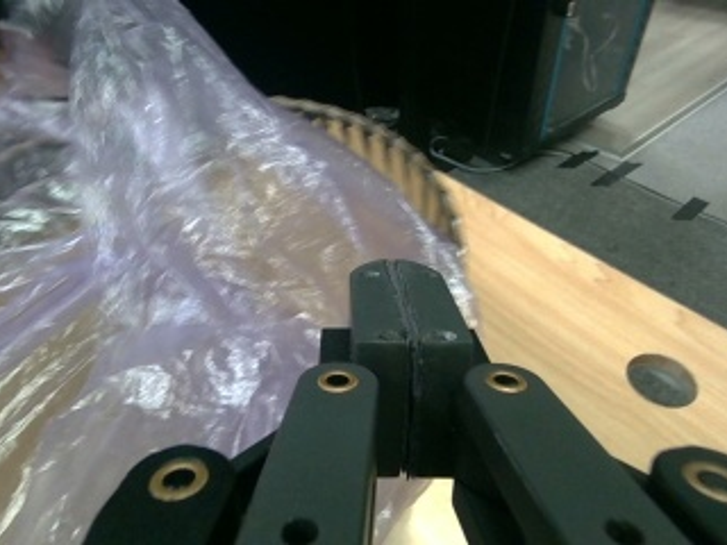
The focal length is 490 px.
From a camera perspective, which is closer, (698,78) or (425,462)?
(425,462)

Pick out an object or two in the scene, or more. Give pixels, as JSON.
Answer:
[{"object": "plastic bag", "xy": [96, 284]}]

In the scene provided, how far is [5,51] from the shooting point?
216 millimetres

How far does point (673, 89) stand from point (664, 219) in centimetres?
93.4

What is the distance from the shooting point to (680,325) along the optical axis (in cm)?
42.6

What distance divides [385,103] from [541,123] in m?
0.529

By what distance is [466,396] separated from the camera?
74 mm

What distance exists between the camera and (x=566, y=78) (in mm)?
1607

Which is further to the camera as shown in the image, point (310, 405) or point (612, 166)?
point (612, 166)

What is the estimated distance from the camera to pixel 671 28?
100.97 inches

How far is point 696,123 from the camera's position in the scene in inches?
74.92

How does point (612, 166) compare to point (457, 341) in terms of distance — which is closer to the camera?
point (457, 341)

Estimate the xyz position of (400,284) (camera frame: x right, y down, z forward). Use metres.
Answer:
(0.008, 0.003, 0.110)

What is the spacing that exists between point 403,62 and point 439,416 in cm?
168.7

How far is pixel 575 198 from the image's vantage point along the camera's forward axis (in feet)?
5.262

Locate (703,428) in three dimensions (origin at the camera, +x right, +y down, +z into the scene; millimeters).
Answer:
(246, 113, 361)

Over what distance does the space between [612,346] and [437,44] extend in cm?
134.4

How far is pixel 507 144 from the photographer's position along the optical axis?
1.627m
